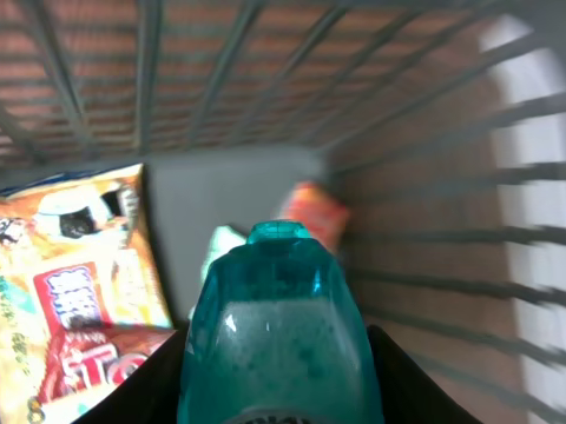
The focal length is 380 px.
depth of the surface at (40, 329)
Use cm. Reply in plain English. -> The z-distance from the camera to the surface at (40, 329) is 26.7 cm.
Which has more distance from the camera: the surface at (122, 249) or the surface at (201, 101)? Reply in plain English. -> Of the surface at (201, 101) and the surface at (122, 249), the more distant from the viewpoint is the surface at (122, 249).
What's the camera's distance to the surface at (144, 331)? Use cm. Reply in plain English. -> The scene depth at the surface at (144, 331) is 29.1 cm.
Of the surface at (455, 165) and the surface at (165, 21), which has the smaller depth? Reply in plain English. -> From the camera's viewpoint, the closer of the surface at (455, 165) and the surface at (165, 21) is the surface at (165, 21).
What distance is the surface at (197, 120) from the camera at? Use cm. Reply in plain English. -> The camera sees the surface at (197, 120) at a depth of 25.8 cm.
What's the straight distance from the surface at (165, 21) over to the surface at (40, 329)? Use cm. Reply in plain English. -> The estimated distance from the surface at (40, 329) to the surface at (165, 21) is 23.8 cm.
